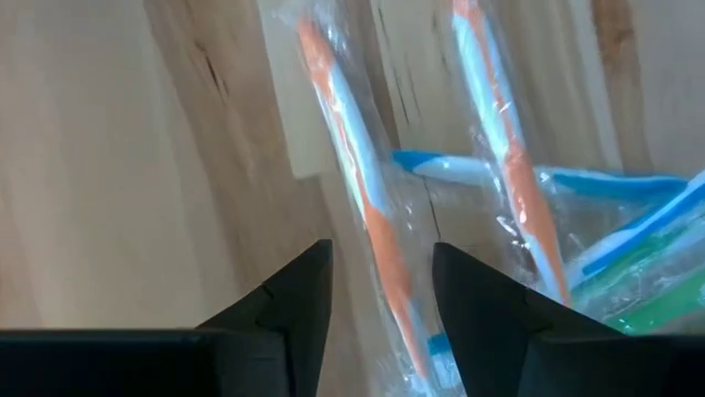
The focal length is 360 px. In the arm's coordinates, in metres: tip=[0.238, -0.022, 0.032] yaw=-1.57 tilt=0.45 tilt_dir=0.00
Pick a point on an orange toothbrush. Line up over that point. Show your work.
Orange toothbrush: at (364, 210)
Going straight down, the gripper lands at: (381, 258)
Error right in the image ≈ -0.007 m
Error up in the image ≈ 0.019 m
Image right, in the arm's axes = (cos(yaw), sin(yaw)) = (cos(-1.57), sin(-1.57)) = (0.001, -1.000)
Image up, in the arm's axes = (-sin(yaw), cos(yaw)) = (1.000, 0.001)
Move = error right · image right + error up · image up = -0.007 · (0.001, -1.000) + 0.019 · (1.000, 0.001) = (0.019, 0.007) m
Target = tip + move = (0.238, -0.022) + (0.019, 0.007) = (0.257, -0.015) m
Distance to move = √(0.019² + 0.007²) = 0.02025 m
Lined up before moving (within 0.02 m)? 0.02025 ≥ 0.02, so no
